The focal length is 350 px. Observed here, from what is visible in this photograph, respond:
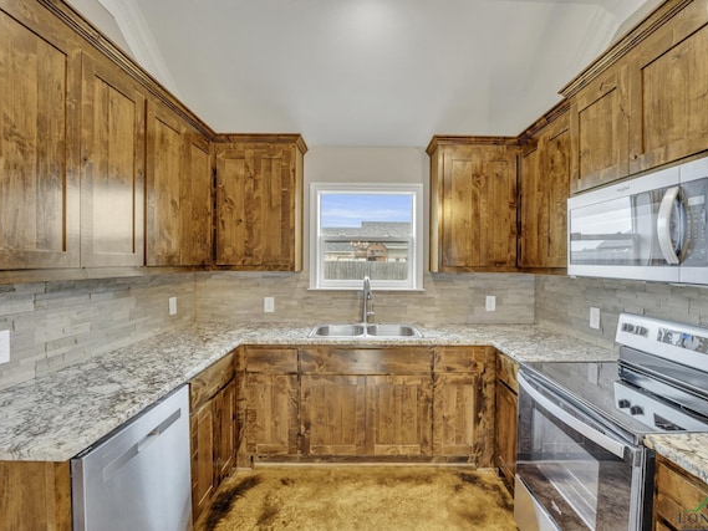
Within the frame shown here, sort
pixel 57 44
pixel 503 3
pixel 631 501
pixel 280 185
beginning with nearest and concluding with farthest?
1. pixel 631 501
2. pixel 57 44
3. pixel 503 3
4. pixel 280 185

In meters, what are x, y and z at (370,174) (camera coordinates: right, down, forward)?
(0.15, -0.79, 3.06)

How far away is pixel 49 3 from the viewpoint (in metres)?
1.26

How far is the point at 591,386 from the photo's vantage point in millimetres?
1498

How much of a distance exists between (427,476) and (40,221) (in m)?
2.43

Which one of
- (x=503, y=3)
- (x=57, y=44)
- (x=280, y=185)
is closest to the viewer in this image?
(x=57, y=44)

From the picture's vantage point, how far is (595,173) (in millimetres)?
1674

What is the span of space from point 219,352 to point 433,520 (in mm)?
1534

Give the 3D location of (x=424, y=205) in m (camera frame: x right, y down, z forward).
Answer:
(0.62, -0.52, 3.05)

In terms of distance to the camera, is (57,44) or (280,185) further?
(280,185)

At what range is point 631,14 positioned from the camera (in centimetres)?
199

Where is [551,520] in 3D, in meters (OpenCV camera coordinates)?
(0.86, 1.10, 1.50)

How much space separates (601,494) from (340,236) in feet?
7.88

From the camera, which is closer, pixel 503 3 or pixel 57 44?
pixel 57 44

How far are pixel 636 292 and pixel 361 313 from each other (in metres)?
1.90

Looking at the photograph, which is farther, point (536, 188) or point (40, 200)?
point (536, 188)

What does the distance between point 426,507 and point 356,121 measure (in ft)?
8.87

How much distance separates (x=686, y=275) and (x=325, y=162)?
2534 mm

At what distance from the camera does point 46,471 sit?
1.05 metres

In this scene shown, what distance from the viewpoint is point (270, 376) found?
239 cm

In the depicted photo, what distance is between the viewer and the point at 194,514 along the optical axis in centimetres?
180

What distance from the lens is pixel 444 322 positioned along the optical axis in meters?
3.01

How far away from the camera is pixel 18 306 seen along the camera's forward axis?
154cm
